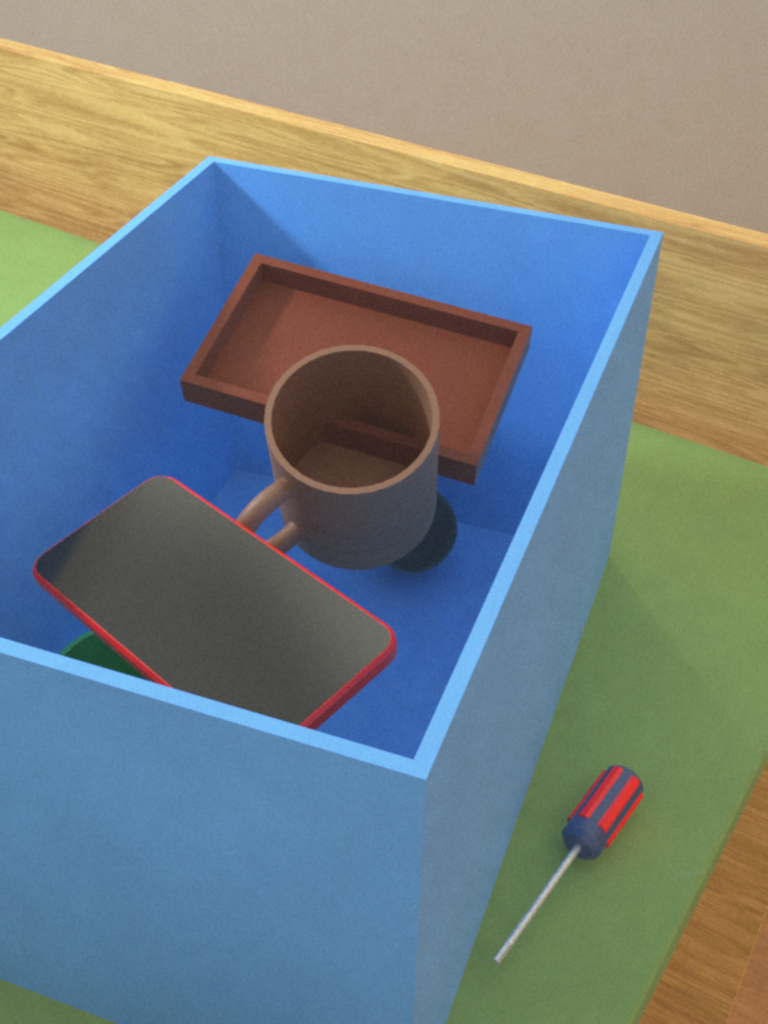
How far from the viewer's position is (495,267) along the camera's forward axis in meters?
0.676

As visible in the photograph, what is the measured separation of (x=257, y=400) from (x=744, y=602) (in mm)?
326

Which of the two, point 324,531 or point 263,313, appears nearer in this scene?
point 324,531

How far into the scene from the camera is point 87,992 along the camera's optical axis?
522 millimetres

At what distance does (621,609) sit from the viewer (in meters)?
0.736

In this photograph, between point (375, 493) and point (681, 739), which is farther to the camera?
point (681, 739)

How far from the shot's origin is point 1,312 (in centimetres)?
100.1

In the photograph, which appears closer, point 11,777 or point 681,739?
point 11,777

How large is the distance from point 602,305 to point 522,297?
4.4cm

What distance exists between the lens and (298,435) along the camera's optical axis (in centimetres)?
59.9

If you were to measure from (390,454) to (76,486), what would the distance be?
165 mm

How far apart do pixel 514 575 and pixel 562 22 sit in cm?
244.4

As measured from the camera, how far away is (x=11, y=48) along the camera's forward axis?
110.5 cm

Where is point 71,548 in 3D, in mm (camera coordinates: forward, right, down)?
(532, -135, 16)

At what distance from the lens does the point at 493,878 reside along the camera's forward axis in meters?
0.577

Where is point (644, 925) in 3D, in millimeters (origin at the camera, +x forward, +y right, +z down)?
(570, 120, 191)

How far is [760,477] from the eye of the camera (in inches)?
33.09
